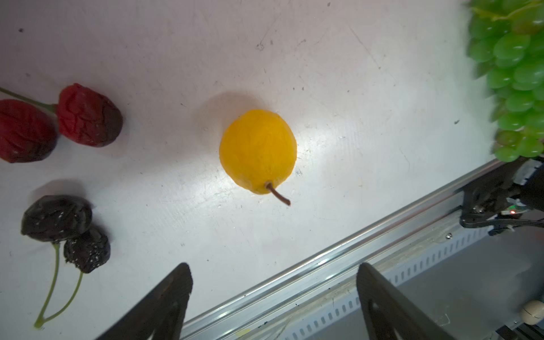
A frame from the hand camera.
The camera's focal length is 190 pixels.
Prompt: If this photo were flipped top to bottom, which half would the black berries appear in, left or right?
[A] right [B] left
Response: [B] left

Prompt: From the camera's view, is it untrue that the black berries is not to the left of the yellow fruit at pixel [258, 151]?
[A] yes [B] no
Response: [A] yes

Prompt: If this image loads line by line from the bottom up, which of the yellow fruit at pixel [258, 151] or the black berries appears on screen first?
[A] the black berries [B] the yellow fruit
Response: [A] the black berries

